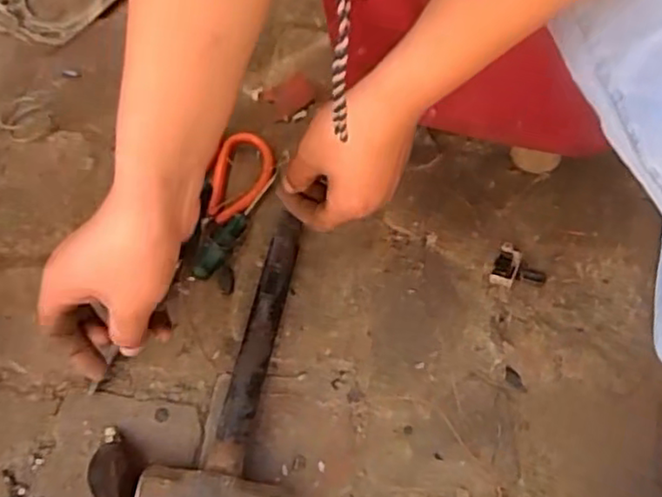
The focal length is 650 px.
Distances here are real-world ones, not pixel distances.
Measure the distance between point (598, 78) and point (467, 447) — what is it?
0.920 ft

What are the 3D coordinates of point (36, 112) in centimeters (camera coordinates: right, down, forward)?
(-28.0, -13.0, 65.9)

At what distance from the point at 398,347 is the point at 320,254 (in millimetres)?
107

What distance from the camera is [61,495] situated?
0.48 m

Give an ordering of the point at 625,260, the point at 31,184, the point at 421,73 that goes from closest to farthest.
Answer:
the point at 421,73 < the point at 625,260 < the point at 31,184

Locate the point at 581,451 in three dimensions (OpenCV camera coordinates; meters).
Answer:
(0.190, 0.154, 0.478)

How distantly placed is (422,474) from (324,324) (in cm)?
14.1

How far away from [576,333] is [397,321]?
149mm

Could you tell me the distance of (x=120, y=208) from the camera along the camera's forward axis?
0.36 meters

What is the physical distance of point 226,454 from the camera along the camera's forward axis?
46.3 cm

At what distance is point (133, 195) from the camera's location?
360 mm

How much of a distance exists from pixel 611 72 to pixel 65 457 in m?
0.45

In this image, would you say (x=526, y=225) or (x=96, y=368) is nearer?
(x=96, y=368)

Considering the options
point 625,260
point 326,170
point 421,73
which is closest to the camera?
point 421,73

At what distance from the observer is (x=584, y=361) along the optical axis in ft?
1.69

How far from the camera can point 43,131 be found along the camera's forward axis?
25.52 inches

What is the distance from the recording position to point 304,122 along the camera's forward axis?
25.57 inches

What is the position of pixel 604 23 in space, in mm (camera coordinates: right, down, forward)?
(147, -121, 342)

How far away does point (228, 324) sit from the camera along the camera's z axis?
0.55 m

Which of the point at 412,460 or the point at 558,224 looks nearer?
the point at 412,460

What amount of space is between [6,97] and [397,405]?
18.94 inches

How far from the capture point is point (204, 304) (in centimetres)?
55.4
